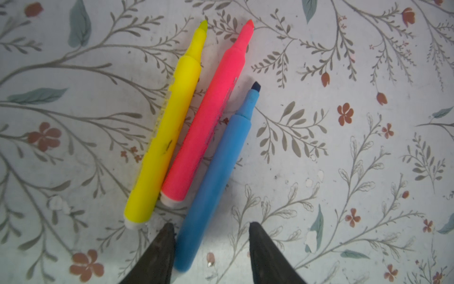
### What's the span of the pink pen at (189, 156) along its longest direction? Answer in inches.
4.8 in.

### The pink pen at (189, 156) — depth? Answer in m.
0.094 m.

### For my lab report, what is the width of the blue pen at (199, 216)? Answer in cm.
1.4 cm.

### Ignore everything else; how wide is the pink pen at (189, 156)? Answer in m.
0.014 m.

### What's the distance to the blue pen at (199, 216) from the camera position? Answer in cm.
9.4 cm.

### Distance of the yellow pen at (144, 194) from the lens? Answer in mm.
90 mm.

